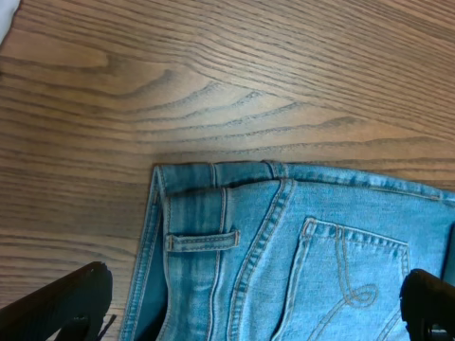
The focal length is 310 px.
TCP lateral offset to the pocket at (351, 264): 7.8 cm to the right
sideways alignment to the denim at (283, 244): 1.9 cm to the right
tool tip to the pocket at (351, 264) along axis: 12.8 cm
